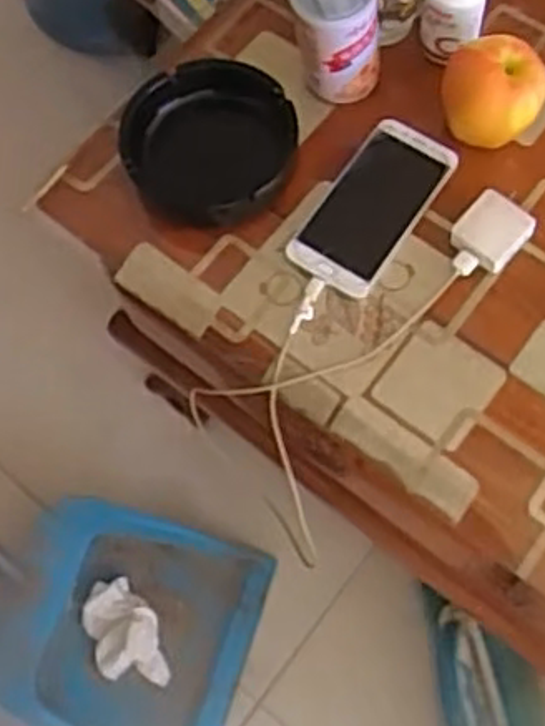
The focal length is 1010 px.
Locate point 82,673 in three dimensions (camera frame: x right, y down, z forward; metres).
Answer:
(-0.195, 0.316, 1.123)

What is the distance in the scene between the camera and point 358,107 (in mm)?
809

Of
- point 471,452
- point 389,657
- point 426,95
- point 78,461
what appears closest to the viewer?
point 471,452

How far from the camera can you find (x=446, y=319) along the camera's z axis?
0.74 m

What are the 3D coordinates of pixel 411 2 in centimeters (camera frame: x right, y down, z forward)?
(11.2, -29.1, 78.3)

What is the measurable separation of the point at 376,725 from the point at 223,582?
21.2 cm

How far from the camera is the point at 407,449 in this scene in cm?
71.8

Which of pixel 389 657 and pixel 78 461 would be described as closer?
pixel 389 657

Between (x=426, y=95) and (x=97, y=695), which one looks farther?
(x=97, y=695)

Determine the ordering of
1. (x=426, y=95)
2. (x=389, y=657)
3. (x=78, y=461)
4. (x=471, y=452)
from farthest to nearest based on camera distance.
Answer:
(x=78, y=461), (x=389, y=657), (x=426, y=95), (x=471, y=452)

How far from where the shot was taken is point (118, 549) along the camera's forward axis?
1.14 m

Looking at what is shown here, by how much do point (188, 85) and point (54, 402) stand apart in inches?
22.33

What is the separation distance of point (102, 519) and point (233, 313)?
16.72 inches

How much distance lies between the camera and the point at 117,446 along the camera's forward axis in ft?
4.06

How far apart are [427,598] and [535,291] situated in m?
0.48

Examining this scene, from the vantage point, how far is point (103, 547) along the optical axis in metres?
1.14

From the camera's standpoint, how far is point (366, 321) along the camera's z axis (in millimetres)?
748

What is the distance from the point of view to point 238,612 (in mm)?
1140

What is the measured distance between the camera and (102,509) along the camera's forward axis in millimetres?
1105

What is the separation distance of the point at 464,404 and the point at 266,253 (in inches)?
7.35

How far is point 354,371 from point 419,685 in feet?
1.62

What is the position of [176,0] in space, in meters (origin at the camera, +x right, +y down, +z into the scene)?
(-0.104, -0.391, 1.059)

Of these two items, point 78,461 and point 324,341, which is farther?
point 78,461
